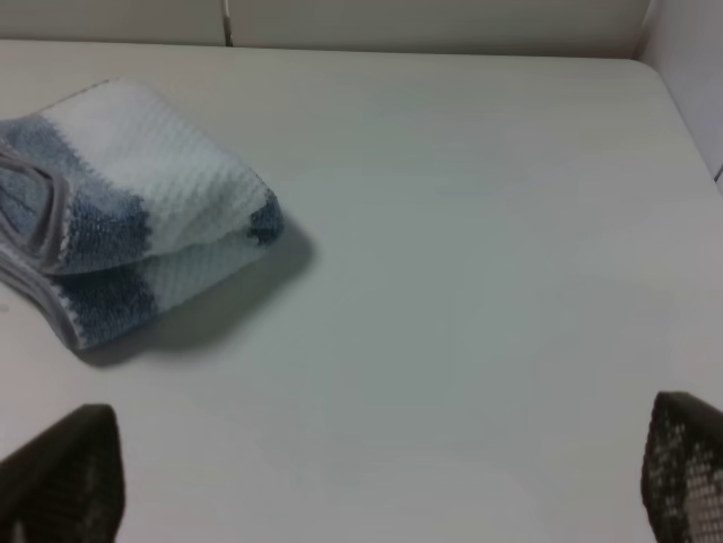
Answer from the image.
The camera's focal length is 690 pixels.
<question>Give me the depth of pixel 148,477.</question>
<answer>15.0 in</answer>
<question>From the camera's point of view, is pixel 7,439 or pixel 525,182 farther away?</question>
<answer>Pixel 525,182</answer>
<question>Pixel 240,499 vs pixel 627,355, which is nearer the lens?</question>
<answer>Pixel 240,499</answer>
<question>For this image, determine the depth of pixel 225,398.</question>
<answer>16.3 in</answer>
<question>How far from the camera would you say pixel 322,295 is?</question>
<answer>18.4 in</answer>
